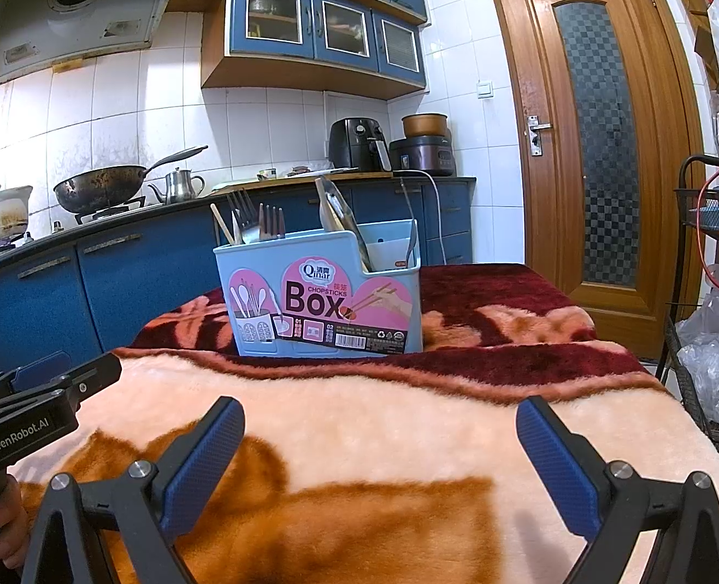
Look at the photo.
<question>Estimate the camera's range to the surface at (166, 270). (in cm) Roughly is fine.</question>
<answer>The depth is 73 cm.</answer>
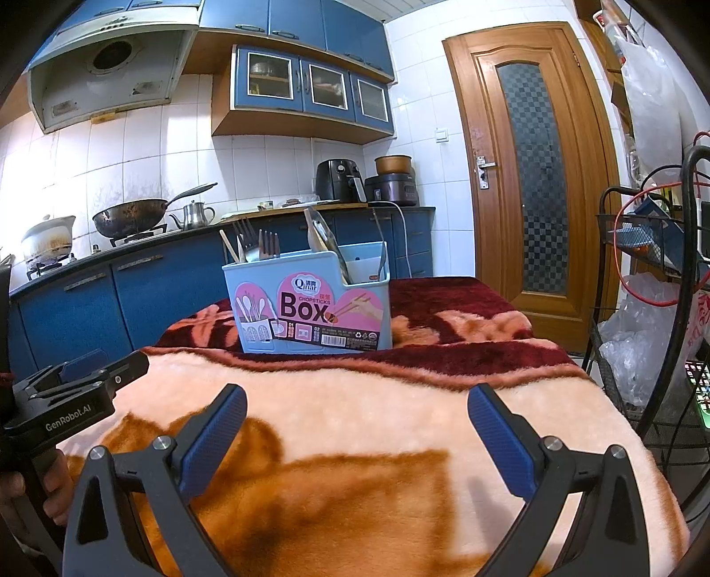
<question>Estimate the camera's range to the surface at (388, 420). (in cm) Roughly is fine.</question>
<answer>The depth is 18 cm.</answer>
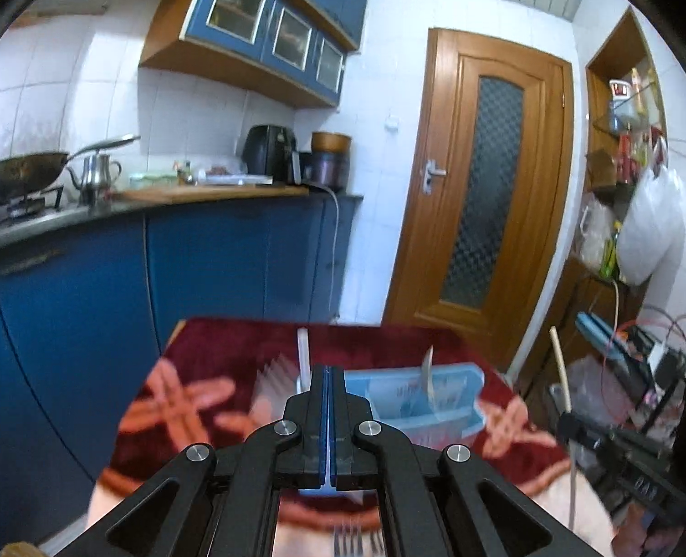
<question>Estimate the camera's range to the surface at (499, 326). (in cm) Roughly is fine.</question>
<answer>The depth is 140 cm.</answer>
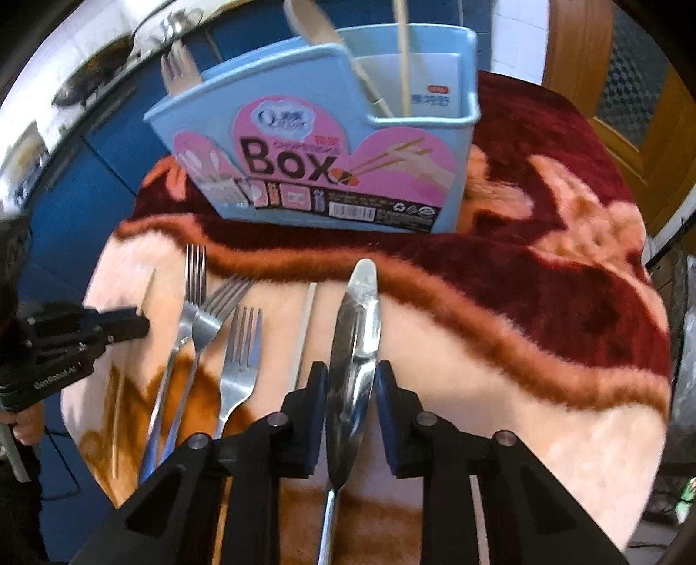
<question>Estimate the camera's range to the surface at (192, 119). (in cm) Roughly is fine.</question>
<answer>The depth is 10 cm.</answer>
